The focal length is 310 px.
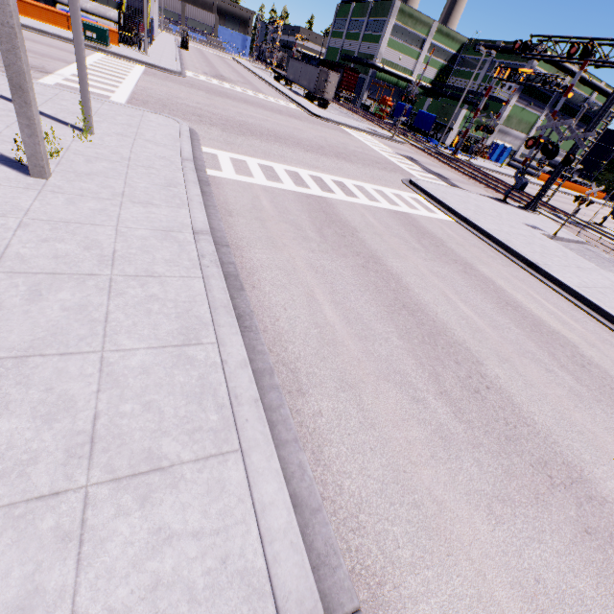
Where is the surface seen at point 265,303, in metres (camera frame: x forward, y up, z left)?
(5.32, 0.06, 0.72)

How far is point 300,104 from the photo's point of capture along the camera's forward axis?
31328 millimetres

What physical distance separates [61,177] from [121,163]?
1661mm

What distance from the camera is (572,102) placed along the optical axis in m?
51.0

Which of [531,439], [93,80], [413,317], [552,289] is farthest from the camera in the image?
[93,80]

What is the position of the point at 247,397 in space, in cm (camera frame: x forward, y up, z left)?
(347, -102, 68)

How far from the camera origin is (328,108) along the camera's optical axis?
41969mm

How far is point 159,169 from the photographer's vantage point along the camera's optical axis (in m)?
7.83

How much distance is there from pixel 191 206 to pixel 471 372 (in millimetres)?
6528

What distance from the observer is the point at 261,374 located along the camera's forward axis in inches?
159

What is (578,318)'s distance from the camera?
8.98 m

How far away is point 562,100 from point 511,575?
77.7 feet

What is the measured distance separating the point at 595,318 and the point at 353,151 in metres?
16.3

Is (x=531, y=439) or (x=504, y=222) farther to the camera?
(x=504, y=222)

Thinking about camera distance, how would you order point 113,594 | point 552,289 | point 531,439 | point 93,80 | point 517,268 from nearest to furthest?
point 113,594, point 531,439, point 552,289, point 517,268, point 93,80

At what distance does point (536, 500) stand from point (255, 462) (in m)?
3.64

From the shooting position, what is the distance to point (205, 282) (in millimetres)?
4832

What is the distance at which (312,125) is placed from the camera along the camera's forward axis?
78.6ft

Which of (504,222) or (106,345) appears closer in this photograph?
(106,345)

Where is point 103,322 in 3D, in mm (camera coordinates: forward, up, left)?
(3717, -192, 2468)

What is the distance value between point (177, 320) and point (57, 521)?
2.30 m

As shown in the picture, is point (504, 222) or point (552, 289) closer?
point (552, 289)

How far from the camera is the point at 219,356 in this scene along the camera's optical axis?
3.83 meters
